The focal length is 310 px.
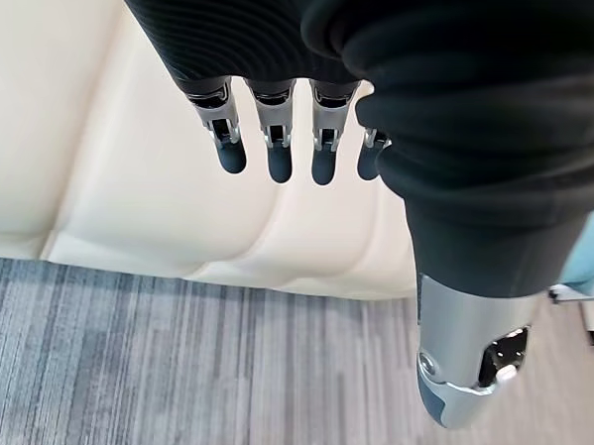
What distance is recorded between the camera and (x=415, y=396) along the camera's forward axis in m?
1.08

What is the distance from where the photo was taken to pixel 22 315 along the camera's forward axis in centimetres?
46.6

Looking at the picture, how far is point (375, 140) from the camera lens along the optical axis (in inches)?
5.89

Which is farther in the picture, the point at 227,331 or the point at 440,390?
the point at 227,331

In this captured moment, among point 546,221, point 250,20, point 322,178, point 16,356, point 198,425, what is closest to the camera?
point 546,221

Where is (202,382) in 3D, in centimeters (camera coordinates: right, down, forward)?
(-19.0, 32.3, 61.6)

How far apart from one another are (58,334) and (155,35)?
1.885 ft

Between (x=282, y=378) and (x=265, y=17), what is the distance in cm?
79.7

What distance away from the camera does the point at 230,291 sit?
712mm

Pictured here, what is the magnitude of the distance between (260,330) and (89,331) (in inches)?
13.62

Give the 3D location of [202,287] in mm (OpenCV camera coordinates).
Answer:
(-203, 142, 670)

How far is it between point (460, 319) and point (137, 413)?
2.098ft

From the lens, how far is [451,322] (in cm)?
6.5

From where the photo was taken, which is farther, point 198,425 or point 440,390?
point 198,425

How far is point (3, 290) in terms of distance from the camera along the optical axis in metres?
0.46

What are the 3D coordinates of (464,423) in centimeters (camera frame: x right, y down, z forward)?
(4.3, 5.2, 7.6)

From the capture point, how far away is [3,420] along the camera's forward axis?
16.53 inches

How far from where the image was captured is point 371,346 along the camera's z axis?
988 mm

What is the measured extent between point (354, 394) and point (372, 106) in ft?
3.26

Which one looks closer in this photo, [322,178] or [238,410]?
[322,178]

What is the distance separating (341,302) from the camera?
3.111 ft

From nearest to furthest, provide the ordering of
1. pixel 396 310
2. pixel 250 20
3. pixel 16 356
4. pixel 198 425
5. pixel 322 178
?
1. pixel 250 20
2. pixel 322 178
3. pixel 16 356
4. pixel 198 425
5. pixel 396 310

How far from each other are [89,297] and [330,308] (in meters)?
0.61
